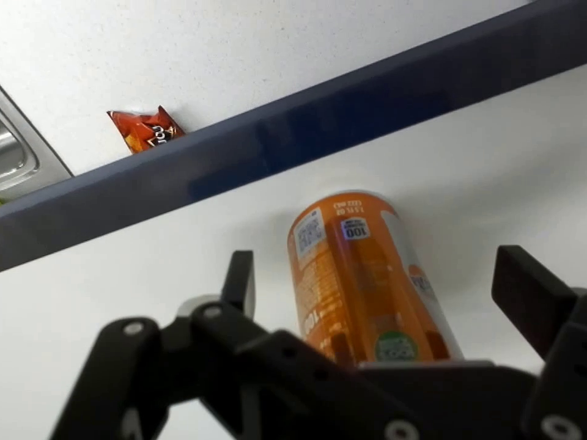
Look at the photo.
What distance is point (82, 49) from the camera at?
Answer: ~76.4 centimetres
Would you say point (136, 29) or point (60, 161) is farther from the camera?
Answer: point (60, 161)
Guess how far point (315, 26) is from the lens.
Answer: ~78.8 centimetres
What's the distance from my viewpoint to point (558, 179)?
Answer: ~21.2 centimetres
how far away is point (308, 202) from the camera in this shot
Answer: ~20.7 centimetres
